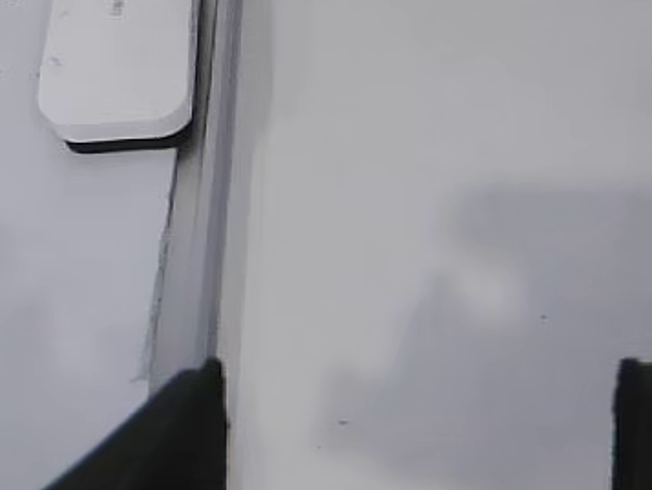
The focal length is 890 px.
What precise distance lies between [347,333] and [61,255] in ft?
0.386

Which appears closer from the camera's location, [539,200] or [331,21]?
[539,200]

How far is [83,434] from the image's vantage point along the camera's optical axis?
0.321 metres

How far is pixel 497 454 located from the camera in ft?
1.036

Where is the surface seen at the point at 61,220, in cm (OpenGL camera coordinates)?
(-10.6, 1.0, -37.9)

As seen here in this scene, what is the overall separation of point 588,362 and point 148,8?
242 mm

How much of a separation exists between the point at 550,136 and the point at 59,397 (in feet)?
0.758

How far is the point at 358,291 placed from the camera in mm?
359

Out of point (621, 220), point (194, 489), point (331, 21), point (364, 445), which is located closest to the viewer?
point (194, 489)

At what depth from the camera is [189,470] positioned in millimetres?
106

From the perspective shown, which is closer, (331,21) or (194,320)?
(194,320)

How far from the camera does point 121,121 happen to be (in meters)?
0.376

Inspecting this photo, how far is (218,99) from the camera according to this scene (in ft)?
1.347

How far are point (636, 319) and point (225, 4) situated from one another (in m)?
0.247

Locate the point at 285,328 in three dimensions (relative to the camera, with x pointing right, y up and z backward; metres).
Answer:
(-0.015, -0.032, -0.353)

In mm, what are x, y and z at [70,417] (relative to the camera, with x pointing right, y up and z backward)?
(-88, -60, -325)

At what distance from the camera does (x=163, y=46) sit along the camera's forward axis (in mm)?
392

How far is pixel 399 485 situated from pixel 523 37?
0.772 feet

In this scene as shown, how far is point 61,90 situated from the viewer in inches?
15.09

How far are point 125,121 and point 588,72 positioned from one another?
0.214 meters

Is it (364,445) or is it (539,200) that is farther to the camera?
(539,200)

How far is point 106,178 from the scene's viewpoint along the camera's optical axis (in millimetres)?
390

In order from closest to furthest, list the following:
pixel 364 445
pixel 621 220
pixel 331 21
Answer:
pixel 364 445
pixel 621 220
pixel 331 21
